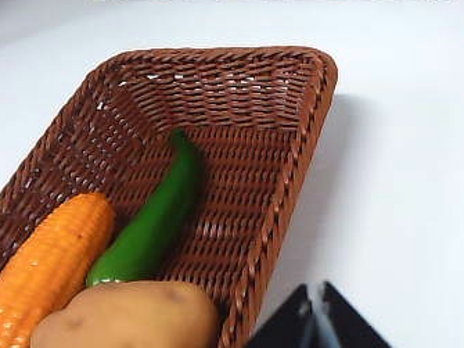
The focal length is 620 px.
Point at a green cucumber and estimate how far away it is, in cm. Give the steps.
Position in the image: (153, 216)
Edge pixels: (139, 210), (182, 235)
Span in pixels = √((182 - 139)² + (235 - 210)²) = 50 px
True span ≈ 3.1 cm
Depth = focal length × true span / span in pixels = 620 × 3.1 / 50 = 38.4 cm
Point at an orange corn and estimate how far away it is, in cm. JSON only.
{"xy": [36, 293], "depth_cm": 34.0}
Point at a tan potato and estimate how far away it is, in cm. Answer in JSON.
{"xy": [125, 343], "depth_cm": 29.1}
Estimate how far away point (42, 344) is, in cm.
30.0
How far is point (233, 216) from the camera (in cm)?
41.5
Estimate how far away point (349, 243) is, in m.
0.399
